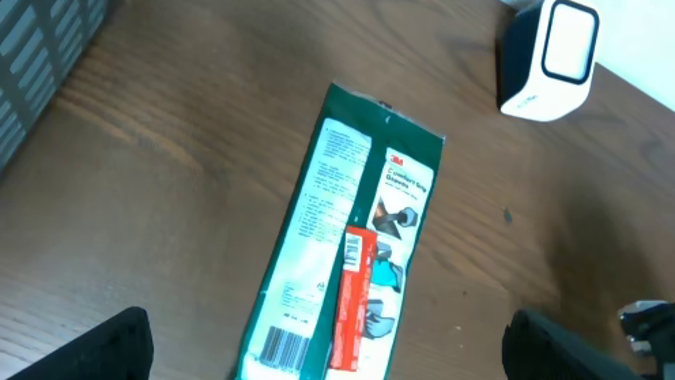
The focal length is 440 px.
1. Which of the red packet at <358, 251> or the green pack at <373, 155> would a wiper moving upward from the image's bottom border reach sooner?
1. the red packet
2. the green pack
1
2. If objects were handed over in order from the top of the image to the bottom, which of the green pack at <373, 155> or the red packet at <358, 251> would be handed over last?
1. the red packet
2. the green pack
1
